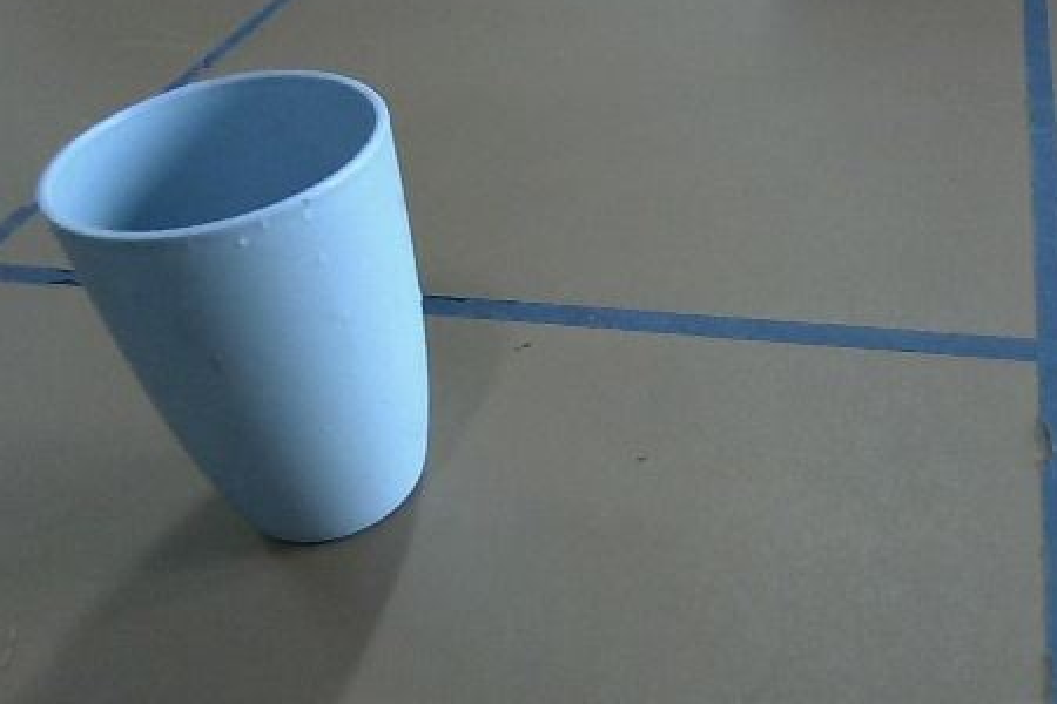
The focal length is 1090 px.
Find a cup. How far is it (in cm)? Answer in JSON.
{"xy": [306, 341], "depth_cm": 24.0}
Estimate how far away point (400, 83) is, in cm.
51.3
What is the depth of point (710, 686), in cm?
24.4
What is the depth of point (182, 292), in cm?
22.6
